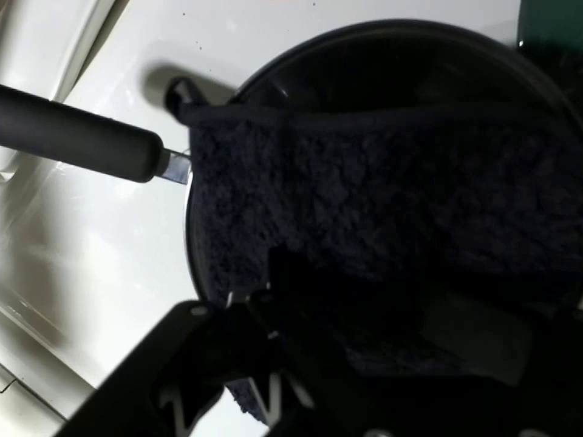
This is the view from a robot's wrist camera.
1. What's the range from the camera to point (158, 228)? Give it in meters. Round it.
0.34
2. Find the distance between point (187, 19) and the camera. Give it in meters. Round it.
0.31
3. I want to know how far point (99, 179) is from the camera. Give it in meters. Round it.
0.34
4. At what distance from the camera does point (150, 98) appear? Give it in meters. Round it.
0.33
5. Distance of point (207, 400) from the lens? Give it in meters. Round it.
0.12
6. Please compute the straight-line distance between point (99, 179) and point (544, 19). Give it in meters. Round it.
0.33
7. Does point (291, 419) sit beyond the 0.05 meters mark from the camera? Return a boolean.
true
